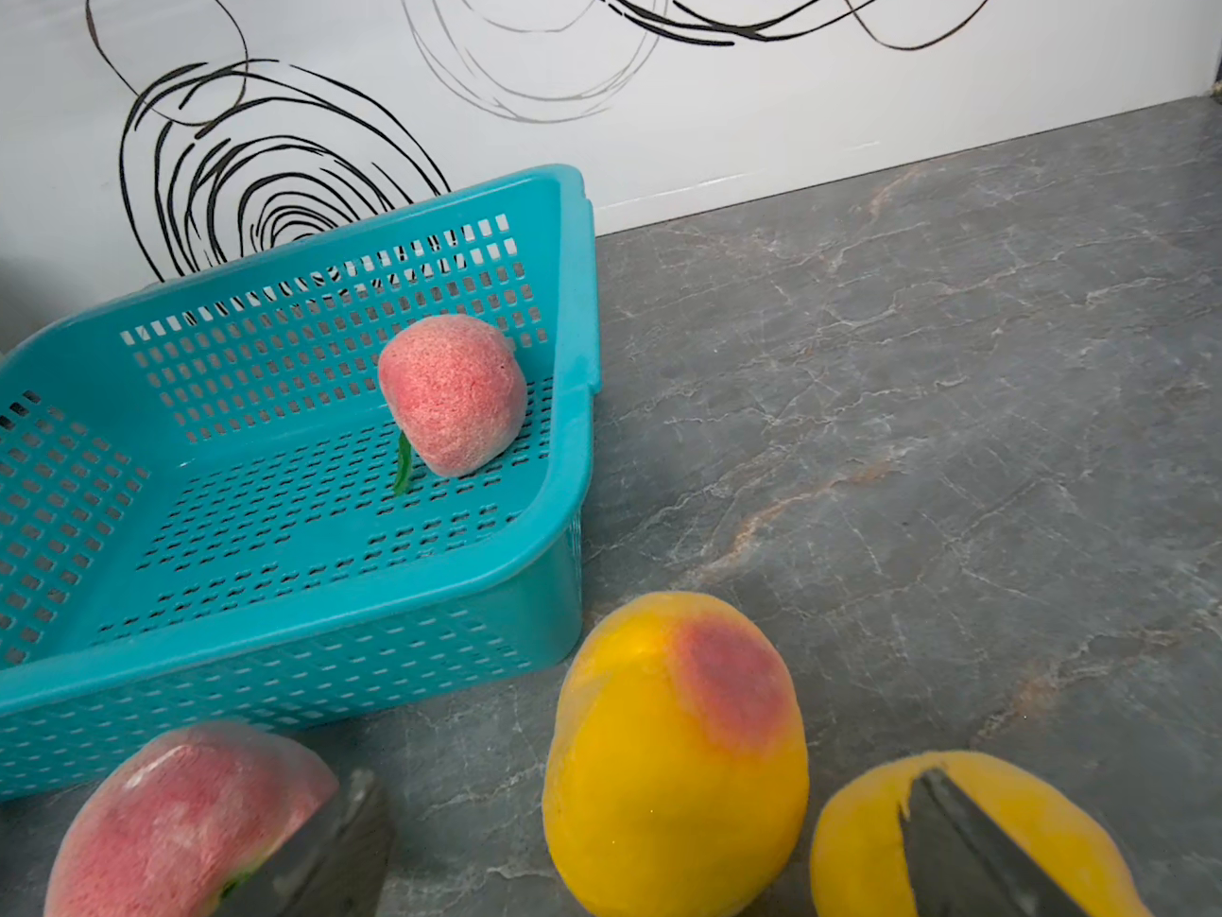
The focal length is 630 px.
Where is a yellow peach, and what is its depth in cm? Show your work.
Location: (678, 755)
Opposite edges: (552, 745), (807, 787)
Span in the image = sqrt((807 - 552)^2 + (787 - 745)^2) = 258 px
Physical span ≈ 6.6 cm
Depth = focal length * physical span / span in the image = 630 * 6.6 / 258 = 16.1 cm
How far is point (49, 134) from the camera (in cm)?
54.9
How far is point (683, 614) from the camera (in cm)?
18.1
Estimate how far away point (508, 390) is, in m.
0.312
